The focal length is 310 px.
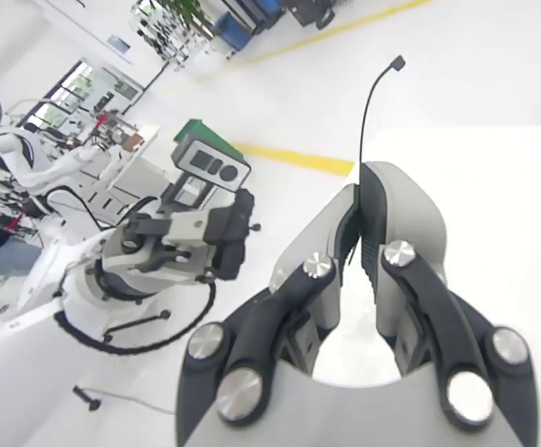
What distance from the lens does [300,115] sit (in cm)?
235.4

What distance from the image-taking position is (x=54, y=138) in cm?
503.9

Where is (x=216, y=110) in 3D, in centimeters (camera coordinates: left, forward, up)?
(65.7, 408.5, 148.5)

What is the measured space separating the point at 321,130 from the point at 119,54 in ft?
19.017

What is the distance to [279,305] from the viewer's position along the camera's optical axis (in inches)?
3.13

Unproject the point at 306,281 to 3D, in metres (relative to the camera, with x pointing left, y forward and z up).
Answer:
(-0.010, 0.083, -0.015)

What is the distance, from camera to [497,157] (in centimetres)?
30.7

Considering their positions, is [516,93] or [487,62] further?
[487,62]

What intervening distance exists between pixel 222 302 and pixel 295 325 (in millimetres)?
1879

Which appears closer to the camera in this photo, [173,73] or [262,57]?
[262,57]

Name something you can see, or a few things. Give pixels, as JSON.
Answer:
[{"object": "thin black plastic zip tie", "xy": [364, 117]}]

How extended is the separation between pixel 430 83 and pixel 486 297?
156.9cm

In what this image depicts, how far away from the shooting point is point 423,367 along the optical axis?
6.1 centimetres

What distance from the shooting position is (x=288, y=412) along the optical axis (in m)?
0.061

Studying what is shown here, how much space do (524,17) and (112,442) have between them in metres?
3.046

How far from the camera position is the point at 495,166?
0.305m

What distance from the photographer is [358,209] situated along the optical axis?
108 mm

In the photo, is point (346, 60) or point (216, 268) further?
point (346, 60)
